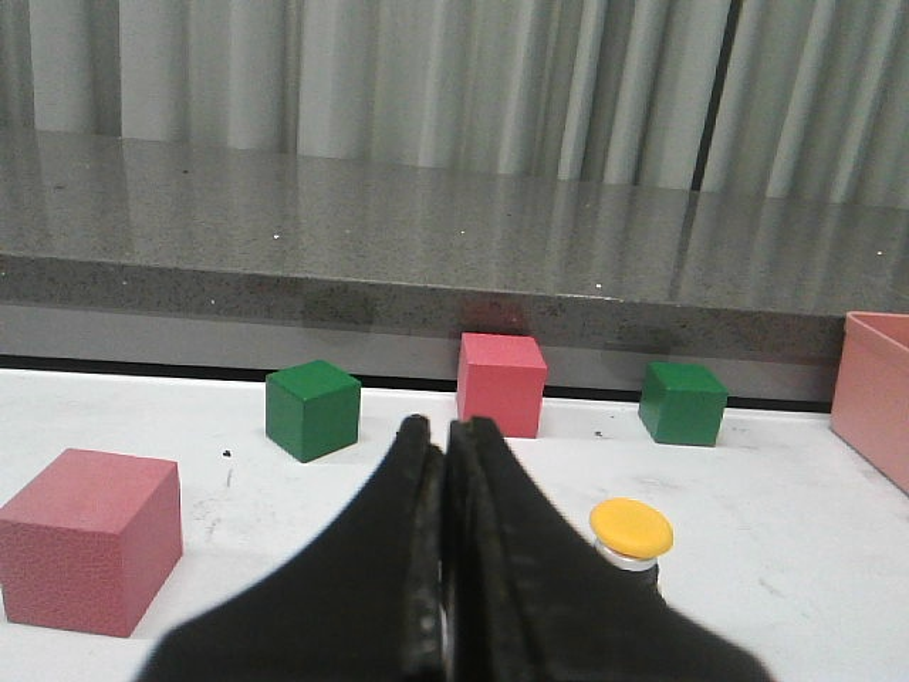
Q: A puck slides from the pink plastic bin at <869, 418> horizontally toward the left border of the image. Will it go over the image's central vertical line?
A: yes
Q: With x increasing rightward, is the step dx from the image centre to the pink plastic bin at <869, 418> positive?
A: yes
